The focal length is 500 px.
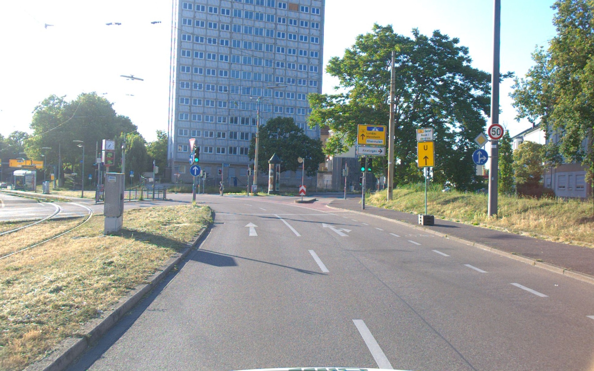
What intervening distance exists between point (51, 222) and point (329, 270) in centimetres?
1408

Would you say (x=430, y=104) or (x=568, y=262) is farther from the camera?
(x=430, y=104)

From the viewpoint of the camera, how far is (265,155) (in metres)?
76.6

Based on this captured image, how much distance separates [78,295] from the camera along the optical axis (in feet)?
19.8

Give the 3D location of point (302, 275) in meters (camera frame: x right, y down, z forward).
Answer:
(0.01, 1.51, 8.55)

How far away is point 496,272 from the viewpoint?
9107 millimetres

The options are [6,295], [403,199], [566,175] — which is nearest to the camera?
[6,295]

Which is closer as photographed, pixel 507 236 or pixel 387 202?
pixel 507 236

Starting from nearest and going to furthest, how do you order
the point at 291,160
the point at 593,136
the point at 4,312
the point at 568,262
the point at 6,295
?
the point at 4,312
the point at 6,295
the point at 568,262
the point at 593,136
the point at 291,160

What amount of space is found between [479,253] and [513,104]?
15455mm

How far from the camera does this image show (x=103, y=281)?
6.93m

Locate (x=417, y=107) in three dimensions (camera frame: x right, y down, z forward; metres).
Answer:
(11.38, -7.06, 49.33)

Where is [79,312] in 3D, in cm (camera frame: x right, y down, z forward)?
(-236, 132, 532)

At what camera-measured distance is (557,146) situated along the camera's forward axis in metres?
25.4

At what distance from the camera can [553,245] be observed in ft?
40.9

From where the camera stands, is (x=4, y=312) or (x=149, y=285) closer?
(x=4, y=312)

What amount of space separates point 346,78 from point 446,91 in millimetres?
10763

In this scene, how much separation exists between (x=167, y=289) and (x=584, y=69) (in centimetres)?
2033

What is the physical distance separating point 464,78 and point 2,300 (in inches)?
2051

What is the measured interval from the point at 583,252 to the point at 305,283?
7192 mm

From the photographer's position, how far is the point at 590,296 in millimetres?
7223

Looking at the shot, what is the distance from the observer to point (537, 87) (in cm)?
2625

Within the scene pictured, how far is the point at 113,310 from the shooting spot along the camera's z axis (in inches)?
216
